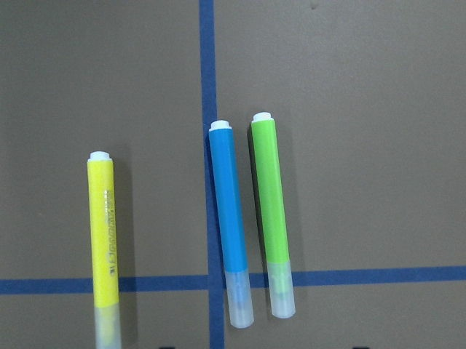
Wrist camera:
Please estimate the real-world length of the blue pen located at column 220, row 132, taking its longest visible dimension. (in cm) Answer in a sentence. The length of the blue pen located at column 220, row 132 is about 13.4 centimeters.
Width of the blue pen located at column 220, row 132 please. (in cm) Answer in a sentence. The blue pen located at column 220, row 132 measures 1.4 centimeters across.
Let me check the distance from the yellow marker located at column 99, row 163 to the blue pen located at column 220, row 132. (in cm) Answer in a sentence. In the real scene, the yellow marker located at column 99, row 163 and the blue pen located at column 220, row 132 are separated by 7.9 centimeters, point to point.
